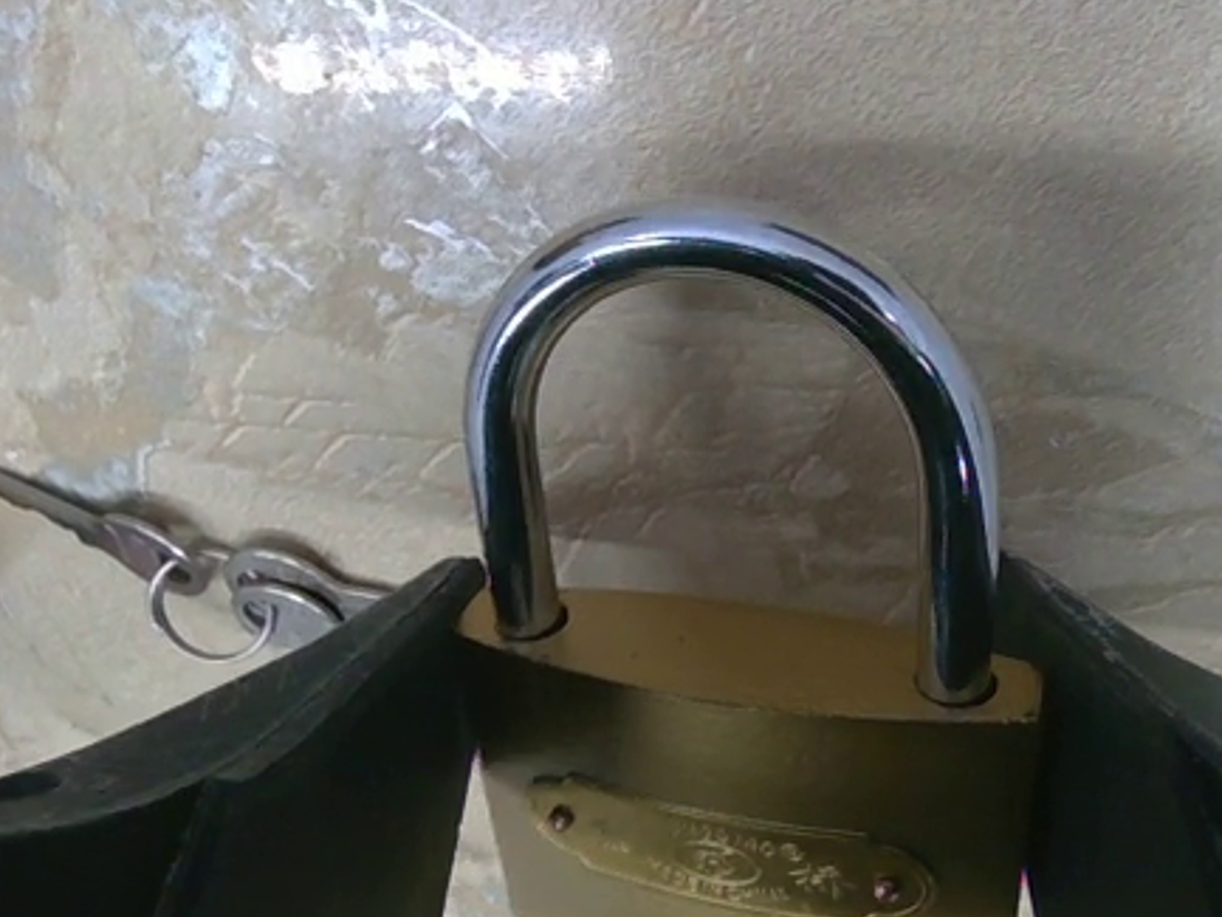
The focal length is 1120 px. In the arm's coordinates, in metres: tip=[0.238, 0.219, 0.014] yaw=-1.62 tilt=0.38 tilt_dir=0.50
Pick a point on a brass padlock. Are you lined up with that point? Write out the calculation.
Brass padlock: at (754, 802)
Spot straight below the gripper: (737, 585)
Error right in the picture ≈ 0.009 m
Error up in the picture ≈ 0.001 m
Picture right, in the arm's axes = (cos(yaw), sin(yaw)) = (cos(-1.62), sin(-1.62)) = (-0.049, -0.999)
Picture up, in the arm's axes = (-sin(yaw), cos(yaw)) = (0.999, -0.049)
Move = error right × picture right + error up × picture up = 0.009 × (-0.049, -0.999) + 0.001 × (0.999, -0.049) = (0.001, -0.009) m
Target = tip + move = (0.238, 0.219) + (0.001, -0.009) = (0.239, 0.210) m
Distance to move = √(0.001² + (-0.009)²) = 0.009 m
Lined up (within 0.02 m)? 0.009 < 0.02, so yes
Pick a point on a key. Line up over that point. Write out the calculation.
Key: at (125, 540)
Spot straight below the gripper: (737, 585)
Error right in the picture ≈ -0.101 m
Error up in the picture ≈ -0.011 m (as if seen from straight overhead; perspective puts the point's pixel above the landing spot)
Picture right, in the arm's axes = (cos(yaw), sin(yaw)) = (cos(-1.62), sin(-1.62)) = (-0.049, -0.999)
Picture up, in the arm's axes = (-sin(yaw), cos(yaw)) = (0.999, -0.049)
Move = error right × picture right + error up × picture up = -0.101 × (-0.049, -0.999) + (-0.011) × (0.999, -0.049) = (-0.006, 0.101) m
Target = tip + move = (0.238, 0.219) + (-0.006, 0.101) = (0.232, 0.320) m
Distance to move = √((-0.006)² + 0.101²) = 0.101 m
Already lined up (within 0.02 m)? 0.101 ≥ 0.02, so no
